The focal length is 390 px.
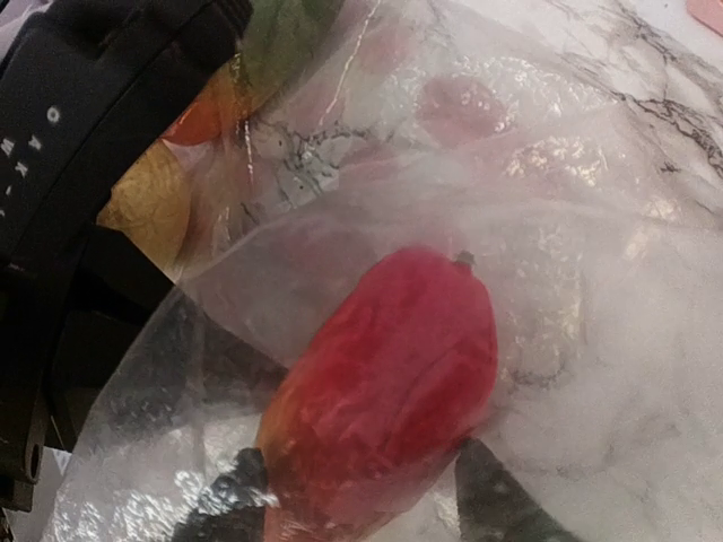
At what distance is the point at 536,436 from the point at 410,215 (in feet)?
0.284

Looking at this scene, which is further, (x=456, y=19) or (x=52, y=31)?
(x=456, y=19)

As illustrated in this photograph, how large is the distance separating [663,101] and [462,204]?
8.7cm

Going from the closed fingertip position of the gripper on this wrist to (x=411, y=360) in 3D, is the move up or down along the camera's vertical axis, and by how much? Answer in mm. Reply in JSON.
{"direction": "up", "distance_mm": 28}

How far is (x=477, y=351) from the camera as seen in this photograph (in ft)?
0.322

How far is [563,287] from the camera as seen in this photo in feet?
0.361

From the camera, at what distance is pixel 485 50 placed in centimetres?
13.0

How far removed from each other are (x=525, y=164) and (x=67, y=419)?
0.158 m

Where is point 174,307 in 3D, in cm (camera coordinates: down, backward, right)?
(1.1, -10.5, -5.2)

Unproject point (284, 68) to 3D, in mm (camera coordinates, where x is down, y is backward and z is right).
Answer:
(-98, -172, -34)

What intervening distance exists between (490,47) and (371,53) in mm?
52

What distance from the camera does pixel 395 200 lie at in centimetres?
13.8

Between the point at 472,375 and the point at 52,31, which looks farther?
the point at 472,375

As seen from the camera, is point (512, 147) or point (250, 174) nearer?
point (512, 147)

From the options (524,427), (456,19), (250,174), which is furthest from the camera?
(250,174)

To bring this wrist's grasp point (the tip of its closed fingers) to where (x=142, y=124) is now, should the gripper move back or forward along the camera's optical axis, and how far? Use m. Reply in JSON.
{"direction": "back", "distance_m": 0.057}

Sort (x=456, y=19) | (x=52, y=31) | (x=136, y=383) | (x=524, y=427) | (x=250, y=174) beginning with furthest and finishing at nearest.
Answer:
(x=250, y=174), (x=456, y=19), (x=524, y=427), (x=136, y=383), (x=52, y=31)

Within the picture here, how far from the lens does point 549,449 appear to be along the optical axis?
10.4 cm

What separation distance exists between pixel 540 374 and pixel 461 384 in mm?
36

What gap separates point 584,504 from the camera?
0.096 metres

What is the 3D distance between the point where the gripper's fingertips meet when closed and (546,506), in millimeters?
68

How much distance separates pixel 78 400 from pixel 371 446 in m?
0.071

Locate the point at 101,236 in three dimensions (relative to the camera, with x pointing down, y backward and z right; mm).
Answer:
(-9, -93, -70)

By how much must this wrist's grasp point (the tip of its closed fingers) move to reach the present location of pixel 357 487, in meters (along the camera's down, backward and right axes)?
(0.003, 0.009, -0.001)

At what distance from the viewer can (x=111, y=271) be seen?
0.296ft

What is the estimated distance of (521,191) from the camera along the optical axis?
11.9 centimetres

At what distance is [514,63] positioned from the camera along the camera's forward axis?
0.124 m
